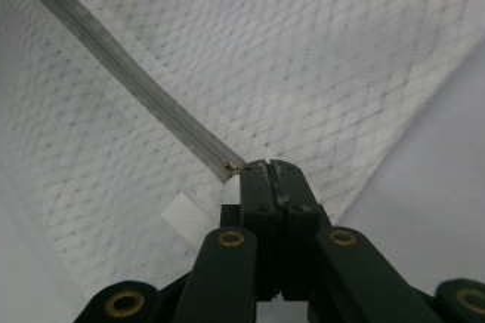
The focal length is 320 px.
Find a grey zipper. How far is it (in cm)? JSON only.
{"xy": [79, 20], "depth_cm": 18.1}
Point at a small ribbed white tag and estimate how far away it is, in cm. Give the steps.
Position in the image: (191, 222)
Edge pixels: (178, 232), (201, 209)
Size in pixels = √((201 − 178)² + (232 − 209)²) = 33 px
Real size ≈ 1.3 cm
Depth = focal length × real size ÷ size in pixels = 320 × 1.3 ÷ 33 = 12.6 cm
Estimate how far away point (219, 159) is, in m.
0.132
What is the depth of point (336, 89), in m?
0.128
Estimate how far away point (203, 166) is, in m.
0.133
